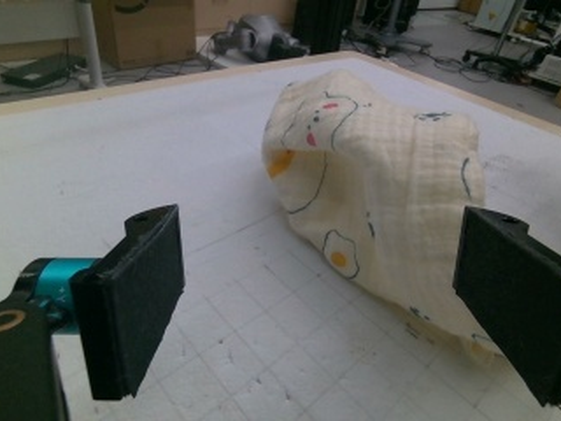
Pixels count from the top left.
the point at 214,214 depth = 245 mm
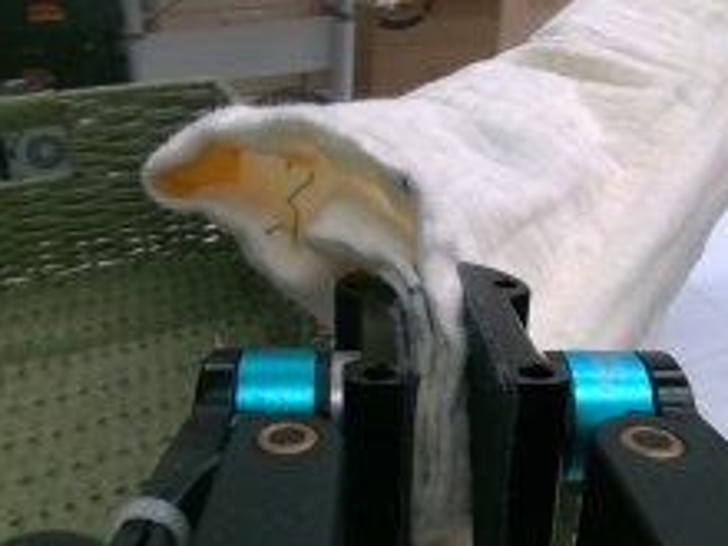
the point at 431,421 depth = 89 mm
